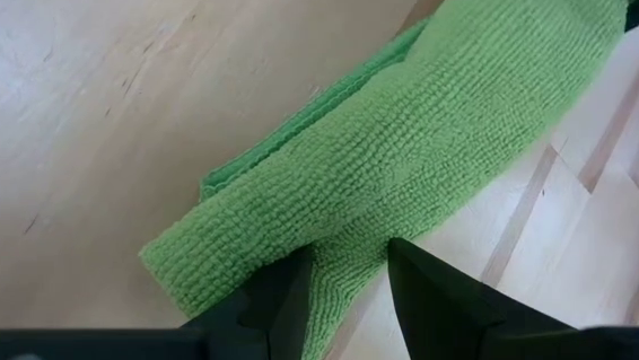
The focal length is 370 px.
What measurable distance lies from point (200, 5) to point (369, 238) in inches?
2.90

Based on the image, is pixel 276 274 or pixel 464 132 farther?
pixel 464 132

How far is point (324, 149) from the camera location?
0.092m

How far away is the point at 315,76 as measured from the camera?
10.4 cm

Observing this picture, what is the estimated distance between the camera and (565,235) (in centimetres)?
15.8

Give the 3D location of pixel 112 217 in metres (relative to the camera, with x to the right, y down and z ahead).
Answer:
(-0.050, 0.009, 0.086)

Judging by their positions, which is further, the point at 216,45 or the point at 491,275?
the point at 491,275

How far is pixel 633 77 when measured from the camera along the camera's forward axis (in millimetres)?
166

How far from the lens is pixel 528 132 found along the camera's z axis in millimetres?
115

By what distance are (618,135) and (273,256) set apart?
169 millimetres

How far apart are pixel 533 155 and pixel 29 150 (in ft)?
0.530

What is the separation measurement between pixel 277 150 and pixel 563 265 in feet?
0.467

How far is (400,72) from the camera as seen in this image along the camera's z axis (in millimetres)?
102

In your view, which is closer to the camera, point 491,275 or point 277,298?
point 277,298

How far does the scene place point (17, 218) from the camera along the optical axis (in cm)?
7.8

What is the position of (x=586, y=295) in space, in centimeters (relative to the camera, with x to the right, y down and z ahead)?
(12.4, 5.4, 16.9)

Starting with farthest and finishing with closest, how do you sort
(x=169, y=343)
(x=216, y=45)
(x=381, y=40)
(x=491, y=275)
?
(x=491, y=275) > (x=381, y=40) > (x=216, y=45) > (x=169, y=343)

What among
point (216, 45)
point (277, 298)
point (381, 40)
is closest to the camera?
point (277, 298)

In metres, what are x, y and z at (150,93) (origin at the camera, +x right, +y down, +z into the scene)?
(-0.040, -0.021, 0.086)

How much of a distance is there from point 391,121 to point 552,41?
6.1 cm

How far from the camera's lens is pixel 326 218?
9.1cm

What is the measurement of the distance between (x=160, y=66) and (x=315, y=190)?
0.155ft

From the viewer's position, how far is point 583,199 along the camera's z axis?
0.526ft
